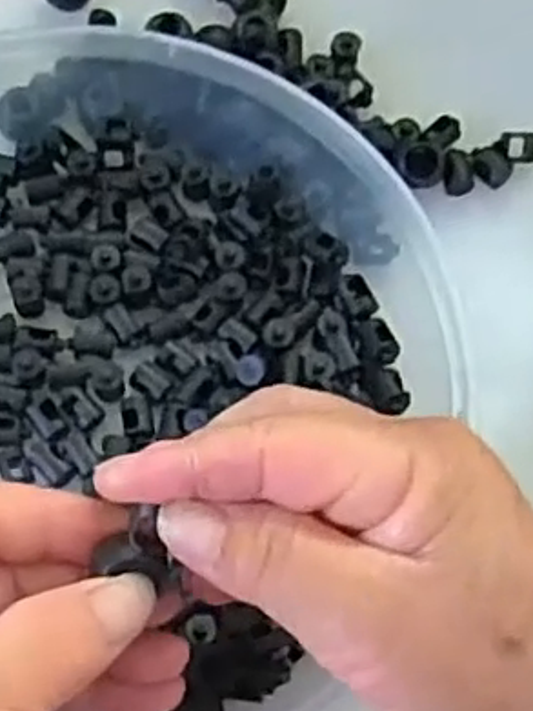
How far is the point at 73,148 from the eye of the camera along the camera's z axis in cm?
36.7

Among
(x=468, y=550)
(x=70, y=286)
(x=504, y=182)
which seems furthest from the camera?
(x=504, y=182)

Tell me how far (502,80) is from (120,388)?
0.177 m

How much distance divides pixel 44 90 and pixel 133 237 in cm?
6.6

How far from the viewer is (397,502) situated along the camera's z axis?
0.219 meters

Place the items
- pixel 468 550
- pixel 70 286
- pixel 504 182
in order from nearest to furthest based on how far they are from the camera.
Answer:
pixel 468 550, pixel 70 286, pixel 504 182

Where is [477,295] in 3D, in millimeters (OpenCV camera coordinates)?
(69, -19, 360)

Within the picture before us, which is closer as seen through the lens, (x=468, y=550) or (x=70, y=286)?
(x=468, y=550)

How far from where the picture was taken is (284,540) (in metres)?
0.222

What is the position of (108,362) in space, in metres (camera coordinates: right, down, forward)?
(-0.050, 0.002, 0.333)

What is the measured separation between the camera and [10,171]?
1.183 ft

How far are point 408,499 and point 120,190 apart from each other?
0.183 m

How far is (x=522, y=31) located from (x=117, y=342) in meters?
0.188

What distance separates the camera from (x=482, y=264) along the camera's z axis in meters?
0.365

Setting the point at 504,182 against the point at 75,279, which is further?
the point at 504,182

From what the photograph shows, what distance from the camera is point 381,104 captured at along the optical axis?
38.7cm

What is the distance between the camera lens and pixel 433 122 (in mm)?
383

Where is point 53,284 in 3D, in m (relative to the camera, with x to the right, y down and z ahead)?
(-0.069, -0.023, 0.342)

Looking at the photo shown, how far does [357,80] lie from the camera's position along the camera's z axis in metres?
0.389

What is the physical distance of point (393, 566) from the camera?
8.46 inches

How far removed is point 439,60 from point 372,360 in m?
0.123

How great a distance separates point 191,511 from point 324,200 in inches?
6.20

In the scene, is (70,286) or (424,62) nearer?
(70,286)
